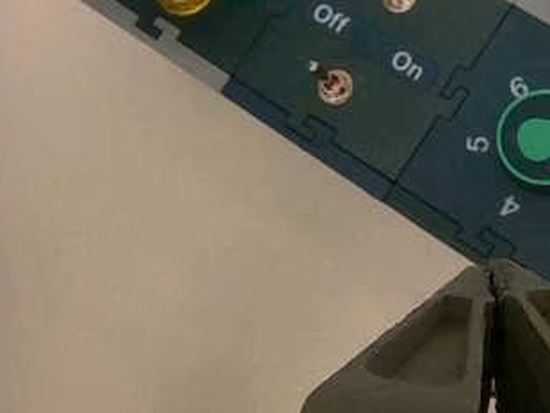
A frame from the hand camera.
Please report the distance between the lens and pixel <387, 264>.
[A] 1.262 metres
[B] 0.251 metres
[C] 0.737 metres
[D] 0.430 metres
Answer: D
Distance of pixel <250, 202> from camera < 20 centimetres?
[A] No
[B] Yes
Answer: A
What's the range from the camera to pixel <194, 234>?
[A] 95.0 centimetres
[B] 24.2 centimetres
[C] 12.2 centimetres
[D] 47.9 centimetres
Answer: D
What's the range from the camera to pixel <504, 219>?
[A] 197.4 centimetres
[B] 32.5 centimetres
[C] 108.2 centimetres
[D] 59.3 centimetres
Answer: B
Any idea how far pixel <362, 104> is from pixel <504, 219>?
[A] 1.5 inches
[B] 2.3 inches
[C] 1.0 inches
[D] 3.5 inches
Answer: D
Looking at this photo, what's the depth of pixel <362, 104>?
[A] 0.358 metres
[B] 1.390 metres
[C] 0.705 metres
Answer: A
